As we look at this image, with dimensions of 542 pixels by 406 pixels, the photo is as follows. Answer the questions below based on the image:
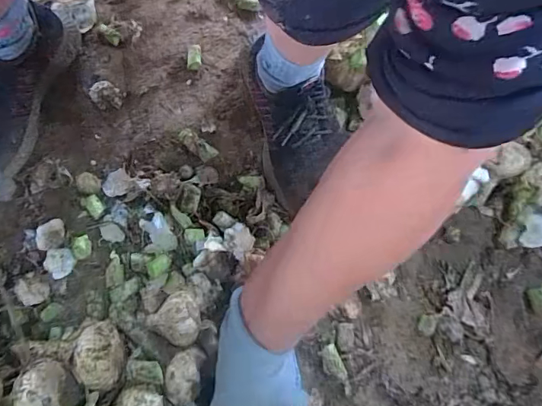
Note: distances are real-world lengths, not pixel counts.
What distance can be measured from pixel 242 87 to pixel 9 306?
36.6 centimetres

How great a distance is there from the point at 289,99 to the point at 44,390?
357 millimetres

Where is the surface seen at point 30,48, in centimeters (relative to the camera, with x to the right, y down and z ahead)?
(-25.9, -16.6, 41.0)

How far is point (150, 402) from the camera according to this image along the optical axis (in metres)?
0.388

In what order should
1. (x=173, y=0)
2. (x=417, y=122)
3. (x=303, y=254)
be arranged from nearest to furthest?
(x=417, y=122), (x=303, y=254), (x=173, y=0)

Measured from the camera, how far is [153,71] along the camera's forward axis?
51.7cm

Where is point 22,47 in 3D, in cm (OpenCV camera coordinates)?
(-26.1, -16.3, 39.9)

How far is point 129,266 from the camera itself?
45.3 centimetres

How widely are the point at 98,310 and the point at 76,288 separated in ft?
0.121

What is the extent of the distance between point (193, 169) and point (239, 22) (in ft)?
0.728

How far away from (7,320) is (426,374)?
431 millimetres

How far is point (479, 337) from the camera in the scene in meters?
0.512

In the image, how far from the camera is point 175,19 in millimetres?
545

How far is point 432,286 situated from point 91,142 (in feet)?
1.370

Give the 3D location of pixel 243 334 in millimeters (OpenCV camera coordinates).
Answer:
(-25, 100, 344)

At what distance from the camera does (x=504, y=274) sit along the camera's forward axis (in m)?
0.539

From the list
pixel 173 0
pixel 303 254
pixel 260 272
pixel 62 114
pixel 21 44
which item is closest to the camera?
pixel 303 254

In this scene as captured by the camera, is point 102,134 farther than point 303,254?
Yes

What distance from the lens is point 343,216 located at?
27.4cm

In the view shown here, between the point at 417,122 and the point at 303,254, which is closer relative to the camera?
the point at 417,122

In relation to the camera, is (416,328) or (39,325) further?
(416,328)

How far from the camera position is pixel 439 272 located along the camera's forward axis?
20.76 inches

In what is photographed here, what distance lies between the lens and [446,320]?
1.671ft
